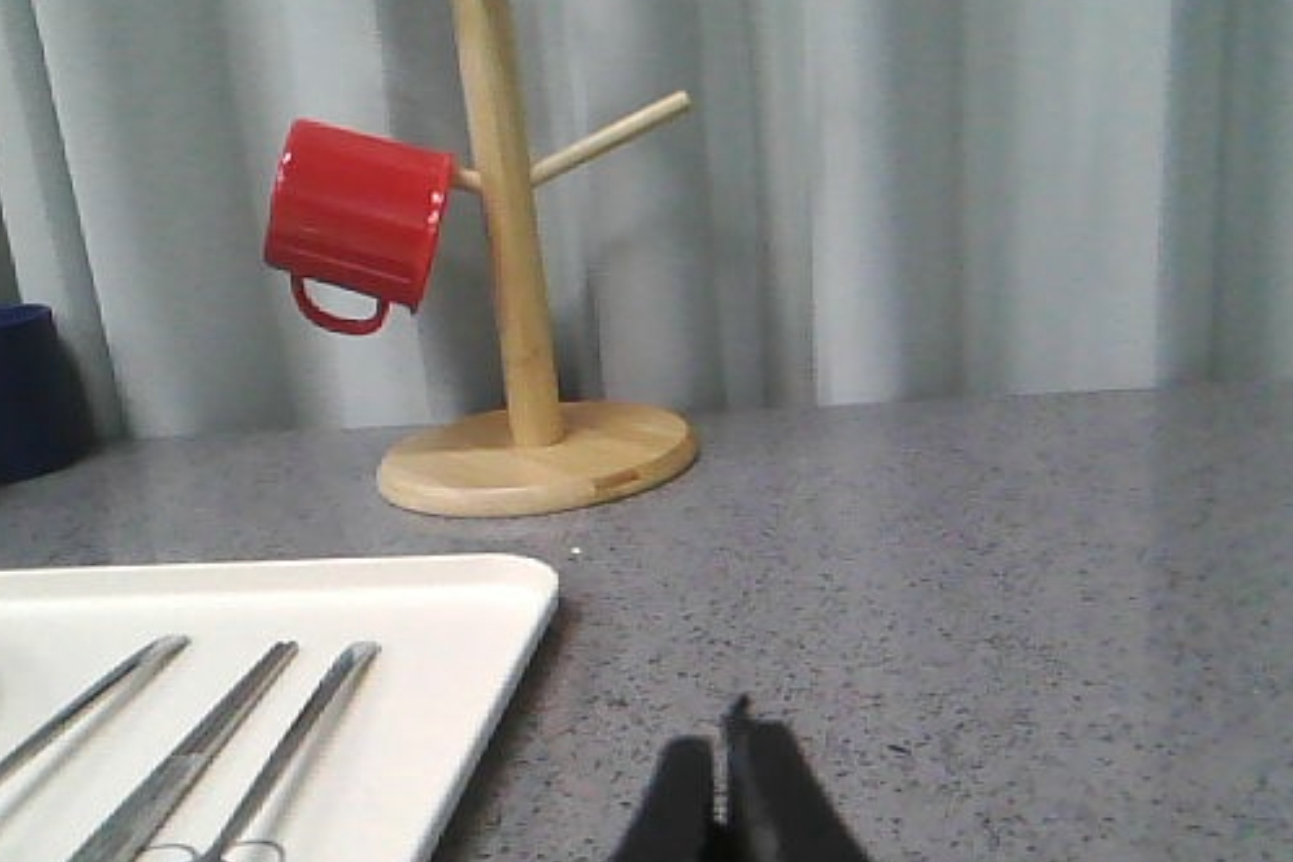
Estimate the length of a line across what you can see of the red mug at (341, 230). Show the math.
Real span: about 6.6 cm
Endpoints: (272, 213), (436, 254)
Span in pixels = sqrt((436 - 272)^2 + (254 - 213)^2) = 169 px
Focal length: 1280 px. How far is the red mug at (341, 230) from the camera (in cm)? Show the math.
Depth = focal length * real span / span in pixels = 1280 * 6.6 / 169 = 50.0 cm
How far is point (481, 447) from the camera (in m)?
0.60
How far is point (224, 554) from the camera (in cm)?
52.3
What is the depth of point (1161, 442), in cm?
57.9
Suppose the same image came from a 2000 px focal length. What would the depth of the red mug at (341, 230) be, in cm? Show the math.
Depth = focal length * real span / span in pixels = 2000 * 6.6 / 169 = 78.1 cm
